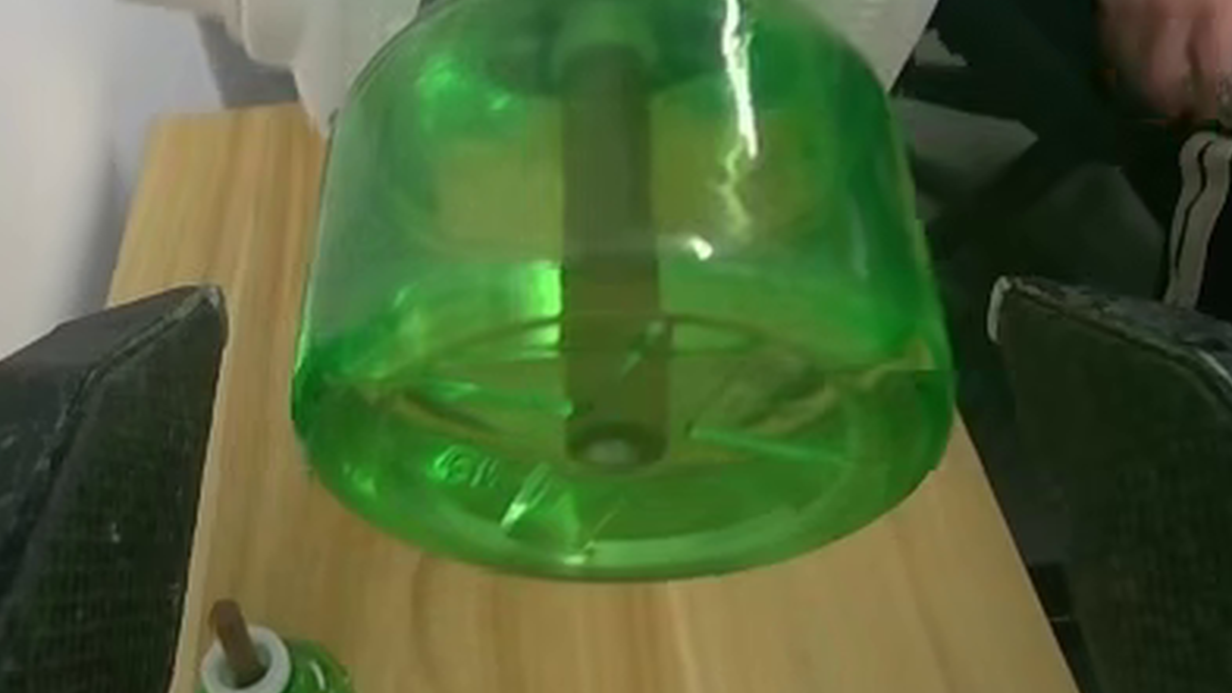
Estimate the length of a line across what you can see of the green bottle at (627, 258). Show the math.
Real size ≈ 4.6 cm
Edges: (315, 258), (923, 258)
Size in pixels = 923 - 315 = 608 px
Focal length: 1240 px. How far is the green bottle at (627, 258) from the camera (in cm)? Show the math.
Distance = focal length · real size / size in pixels = 1240 · 4.6 / 608 = 9.4 cm
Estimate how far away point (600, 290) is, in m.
0.083
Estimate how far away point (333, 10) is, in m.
0.108
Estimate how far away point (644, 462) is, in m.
0.097
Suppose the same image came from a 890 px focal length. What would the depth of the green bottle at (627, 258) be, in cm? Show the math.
Distance = focal length · real size / size in pixels = 890 · 4.6 / 608 = 6.7 cm
